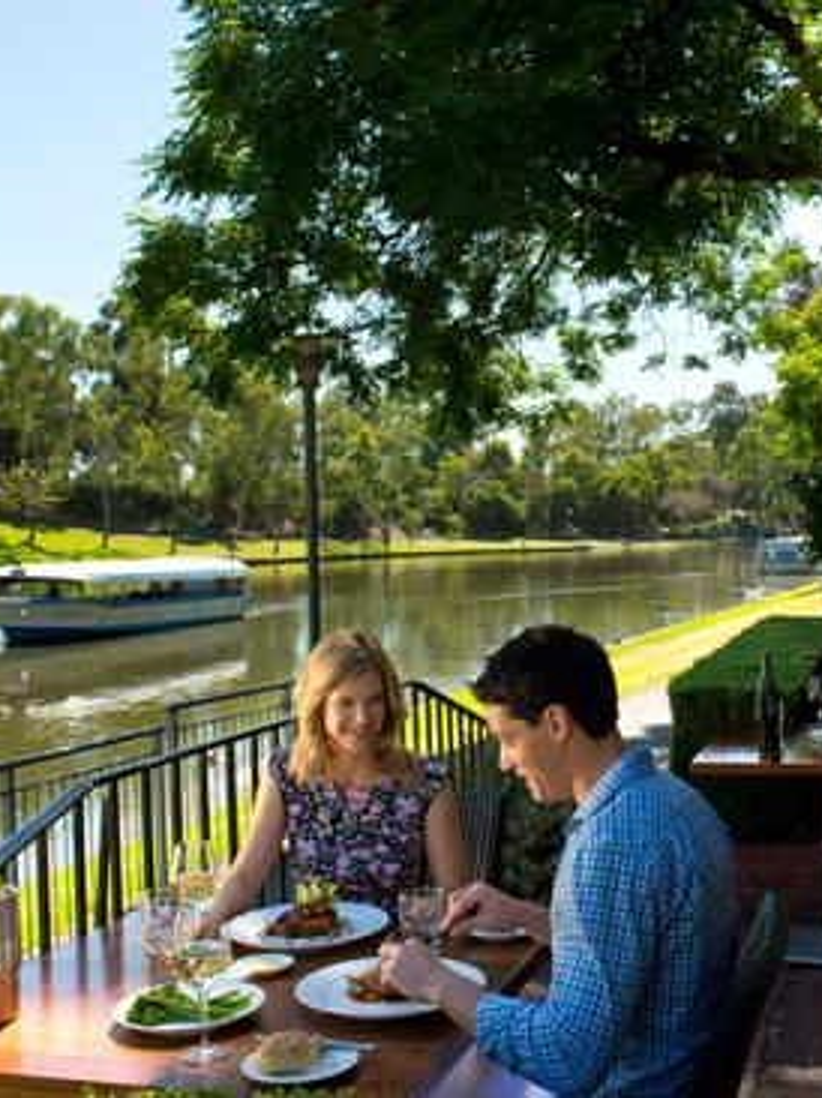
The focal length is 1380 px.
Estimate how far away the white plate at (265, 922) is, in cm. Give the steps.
Opposite edges: (221, 932), (390, 924)
True size ≈ 37.0 cm
Size in the image = √((390 − 221)² + (932 − 924)²) = 169 px
Depth = focal length × true size / size in the image = 1380 × 37.0 / 169 = 302.1 cm
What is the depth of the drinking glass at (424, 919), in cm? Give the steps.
Opposite edges: (432, 884), (432, 949)
True size ≈ 12.5 cm
Size in the image = 949 − 884 = 65 px
Depth = focal length × true size / size in the image = 1380 × 12.5 / 65 = 265.4 cm
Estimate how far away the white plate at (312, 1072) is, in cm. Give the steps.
Opposite edges: (240, 1070), (366, 1052)
True size ≈ 20.1 cm
Size in the image = √((366 − 240)² + (1070 − 1052)²) = 127 px
Depth = focal length × true size / size in the image = 1380 × 20.1 / 127 = 218.4 cm
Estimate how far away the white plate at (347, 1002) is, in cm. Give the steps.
Opposite edges: (295, 985), (485, 984)
True size ≈ 34.9 cm
Size in the image = √((485 − 295)² + (985 − 984)²) = 190 px
Depth = focal length × true size / size in the image = 1380 × 34.9 / 190 = 253.5 cm
